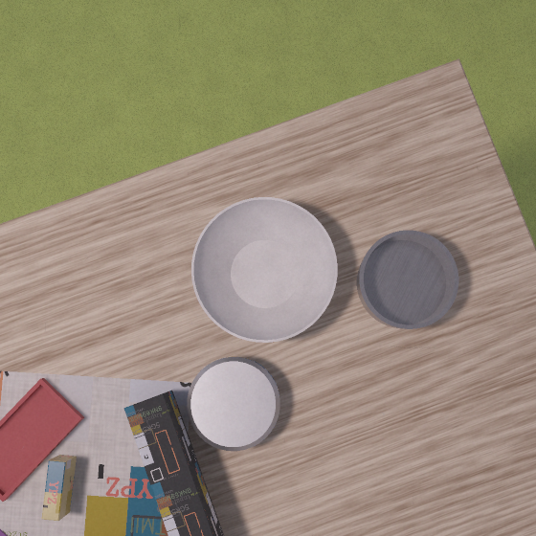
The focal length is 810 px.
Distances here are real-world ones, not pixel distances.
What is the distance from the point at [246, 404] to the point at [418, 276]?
8.0 inches
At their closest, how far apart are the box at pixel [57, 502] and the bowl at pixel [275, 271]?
7.1 inches
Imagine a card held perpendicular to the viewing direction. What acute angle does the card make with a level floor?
6 degrees
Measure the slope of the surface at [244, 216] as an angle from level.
56 degrees
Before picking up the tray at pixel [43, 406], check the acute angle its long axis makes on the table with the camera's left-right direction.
47 degrees
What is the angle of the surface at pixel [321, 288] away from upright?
34 degrees
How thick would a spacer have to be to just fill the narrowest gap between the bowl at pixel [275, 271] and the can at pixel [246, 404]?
0.8 inches
